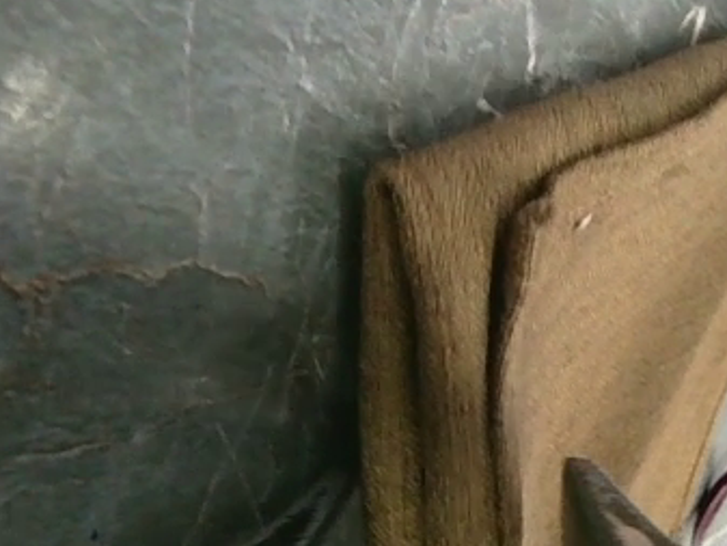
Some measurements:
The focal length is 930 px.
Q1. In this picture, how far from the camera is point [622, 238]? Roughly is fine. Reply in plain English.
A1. Maybe 17 cm.

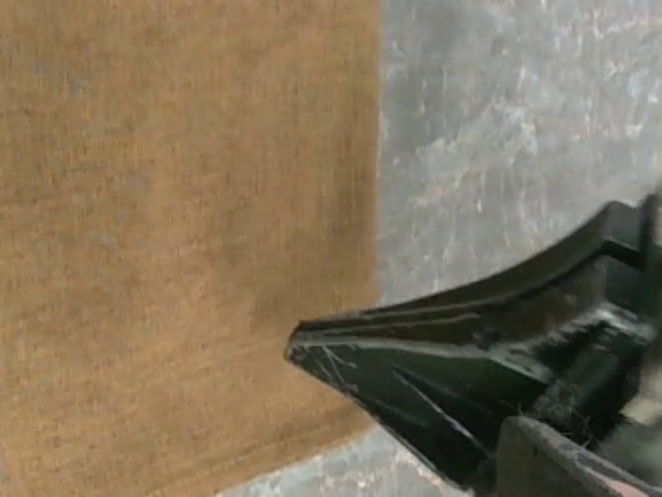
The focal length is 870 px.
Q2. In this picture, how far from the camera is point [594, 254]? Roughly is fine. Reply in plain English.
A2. Maybe 26 cm.

